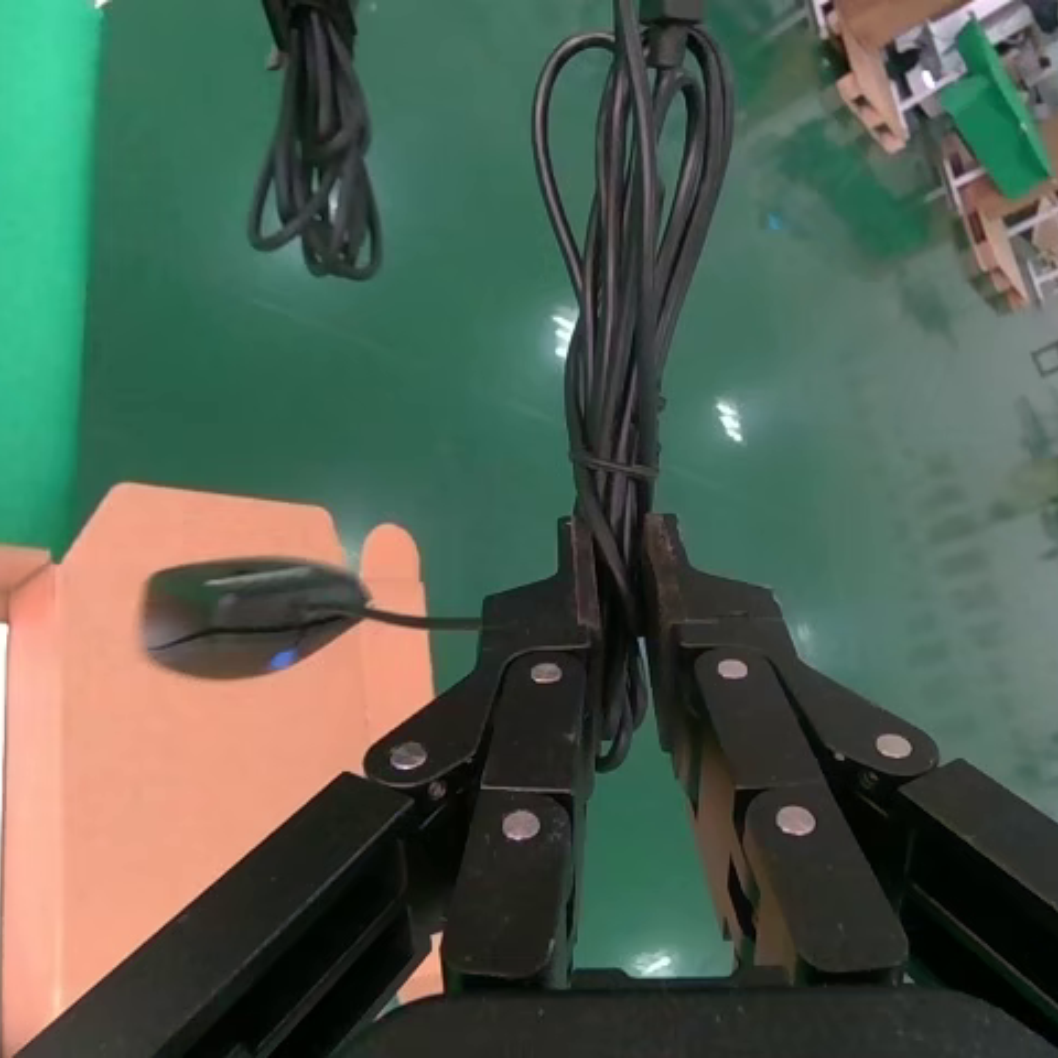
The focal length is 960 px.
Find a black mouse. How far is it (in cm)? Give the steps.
Position in the image: (245, 616)
Opposite edges: (144, 618), (360, 618)
Span in the image = 360 - 144 = 216 px
Actual span ≈ 12.3 cm
Distance from the camera = focal length × actual span / span in the image = 960 × 12.3 / 216 = 54.7 cm
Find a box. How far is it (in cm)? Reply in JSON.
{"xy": [166, 761], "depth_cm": 46.9}
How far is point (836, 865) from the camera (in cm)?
8.2
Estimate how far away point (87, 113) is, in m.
0.64
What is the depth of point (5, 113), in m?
0.59
